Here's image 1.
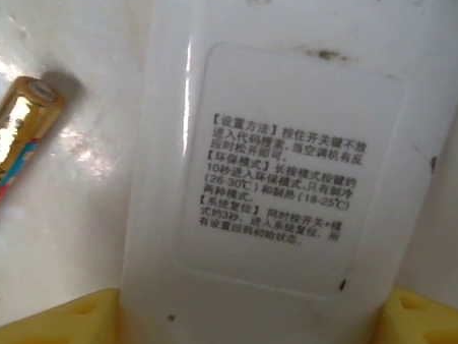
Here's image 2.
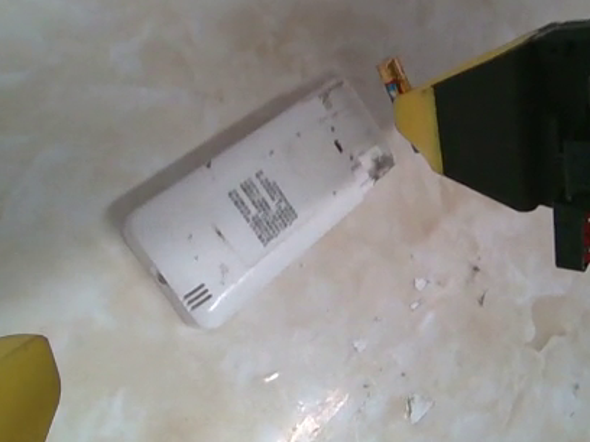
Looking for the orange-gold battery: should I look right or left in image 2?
right
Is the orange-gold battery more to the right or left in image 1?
left
